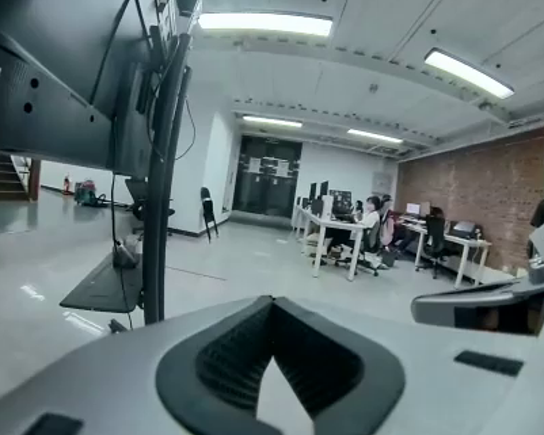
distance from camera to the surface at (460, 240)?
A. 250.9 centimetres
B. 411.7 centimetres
A. 250.9 centimetres

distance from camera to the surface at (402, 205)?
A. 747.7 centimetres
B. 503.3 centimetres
B. 503.3 centimetres

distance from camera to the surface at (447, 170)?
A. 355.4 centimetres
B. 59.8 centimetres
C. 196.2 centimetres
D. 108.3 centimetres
A. 355.4 centimetres

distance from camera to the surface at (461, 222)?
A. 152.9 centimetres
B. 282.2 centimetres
B. 282.2 centimetres

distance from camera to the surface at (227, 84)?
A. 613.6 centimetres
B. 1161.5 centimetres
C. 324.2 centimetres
C. 324.2 centimetres

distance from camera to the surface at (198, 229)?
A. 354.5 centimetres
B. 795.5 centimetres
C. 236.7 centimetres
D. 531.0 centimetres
A. 354.5 centimetres

